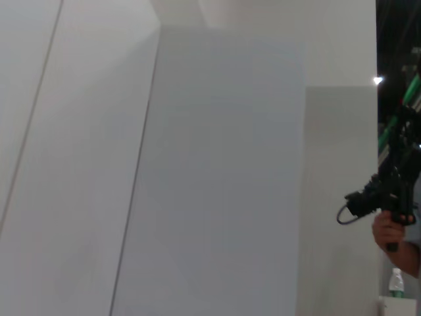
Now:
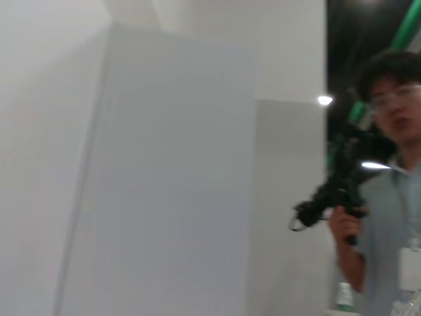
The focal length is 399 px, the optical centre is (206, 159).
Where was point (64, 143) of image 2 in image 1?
[118, 143]
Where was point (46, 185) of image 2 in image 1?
[105, 184]
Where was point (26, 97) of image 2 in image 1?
[83, 102]
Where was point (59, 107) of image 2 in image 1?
[113, 109]
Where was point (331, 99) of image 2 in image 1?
[381, 78]
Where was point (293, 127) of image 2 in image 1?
[342, 112]
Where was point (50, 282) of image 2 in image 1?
[113, 275]
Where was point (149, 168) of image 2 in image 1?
[199, 163]
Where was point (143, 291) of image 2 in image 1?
[199, 282]
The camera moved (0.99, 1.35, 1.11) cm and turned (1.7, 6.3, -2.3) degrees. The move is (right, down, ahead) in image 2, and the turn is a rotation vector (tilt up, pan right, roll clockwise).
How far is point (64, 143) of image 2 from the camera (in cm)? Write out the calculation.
In image 1: (118, 143)
Lens distortion: small
Corrected for the turn = (118, 143) rotated by (-1.7, -6.3, 2.3) degrees = (71, 150)
Parallax in x = 71 − 64 = 7 px, too small to triangulate
Estimated depth ≈ 79.4 cm
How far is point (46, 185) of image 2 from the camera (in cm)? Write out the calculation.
In image 1: (105, 184)
Lens distortion: small
Corrected for the turn = (105, 184) rotated by (-1.7, -6.3, 2.3) degrees = (55, 192)
Parallax in x = 55 − 46 = 9 px, too small to triangulate
Estimated depth ≈ 73.8 cm
